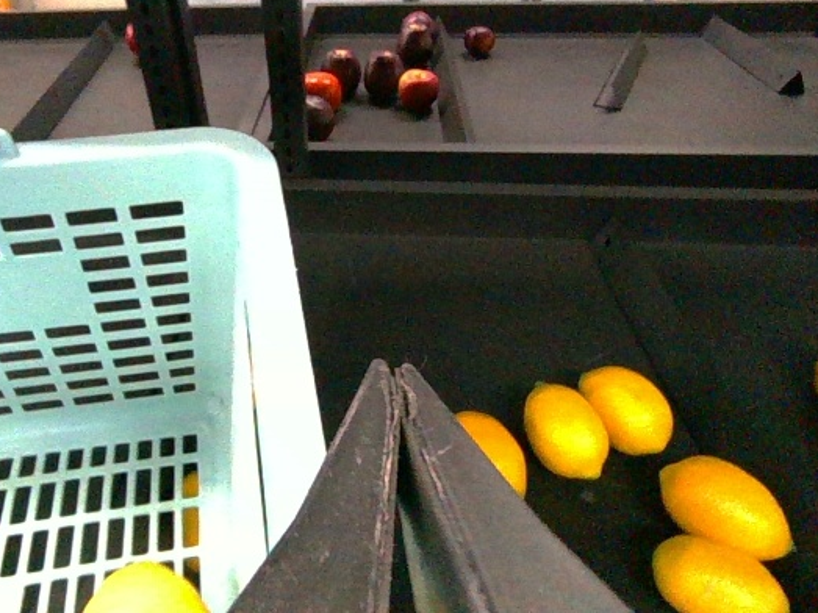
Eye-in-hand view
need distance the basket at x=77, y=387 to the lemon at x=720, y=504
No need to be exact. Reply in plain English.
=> As the crow flies, the basket at x=77, y=387 to the lemon at x=720, y=504 is 18 inches.
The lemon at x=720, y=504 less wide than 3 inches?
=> Yep.
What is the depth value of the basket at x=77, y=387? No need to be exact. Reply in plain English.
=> The depth of the basket at x=77, y=387 is 15 inches.
